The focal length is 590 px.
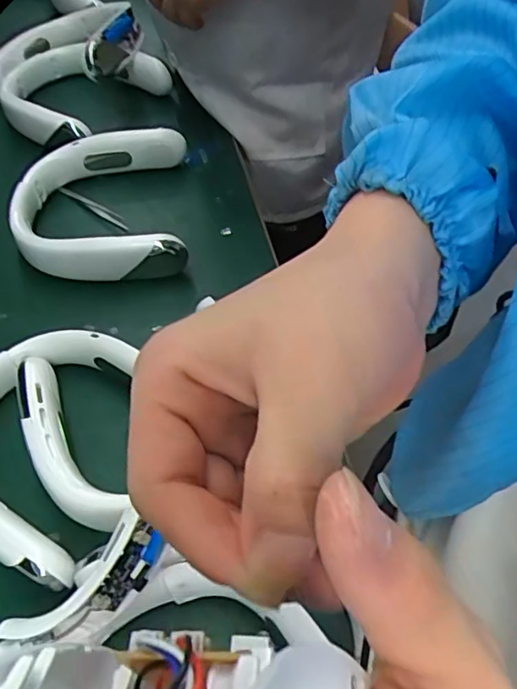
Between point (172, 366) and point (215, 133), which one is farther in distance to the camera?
point (215, 133)

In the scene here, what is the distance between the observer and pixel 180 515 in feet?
0.469

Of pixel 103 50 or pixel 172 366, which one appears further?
pixel 103 50

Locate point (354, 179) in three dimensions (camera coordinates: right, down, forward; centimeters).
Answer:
(3.2, -5.5, 19.6)

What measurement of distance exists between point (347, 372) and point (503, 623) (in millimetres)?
165

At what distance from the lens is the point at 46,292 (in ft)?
2.054

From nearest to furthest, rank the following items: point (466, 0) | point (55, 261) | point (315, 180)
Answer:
point (466, 0) → point (55, 261) → point (315, 180)

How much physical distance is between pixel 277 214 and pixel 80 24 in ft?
1.233

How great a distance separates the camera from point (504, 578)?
0.238 meters

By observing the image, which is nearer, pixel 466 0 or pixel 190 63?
pixel 466 0

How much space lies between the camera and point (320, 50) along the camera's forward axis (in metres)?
0.728

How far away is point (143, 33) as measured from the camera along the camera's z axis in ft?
2.596

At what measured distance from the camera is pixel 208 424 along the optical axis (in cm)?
16.3

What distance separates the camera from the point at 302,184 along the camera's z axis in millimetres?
843

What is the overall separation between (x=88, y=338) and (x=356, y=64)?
53.6 centimetres

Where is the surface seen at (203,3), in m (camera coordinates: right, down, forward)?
(-0.058, -0.361, 0.620)

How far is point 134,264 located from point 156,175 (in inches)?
6.80

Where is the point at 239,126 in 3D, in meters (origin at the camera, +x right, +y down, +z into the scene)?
(-0.024, -0.285, 0.766)

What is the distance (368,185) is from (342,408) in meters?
0.087

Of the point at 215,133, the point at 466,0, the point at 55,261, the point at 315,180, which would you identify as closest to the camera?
the point at 466,0

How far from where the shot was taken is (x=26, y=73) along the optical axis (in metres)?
0.785

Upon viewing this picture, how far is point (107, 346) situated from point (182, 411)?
39.7 centimetres

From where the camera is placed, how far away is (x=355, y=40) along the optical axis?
0.768 meters
